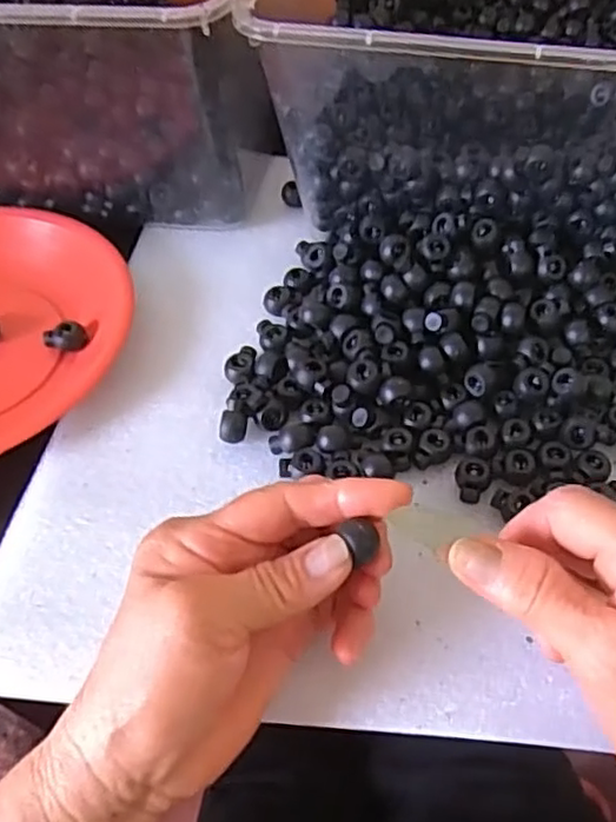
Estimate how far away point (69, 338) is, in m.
0.399
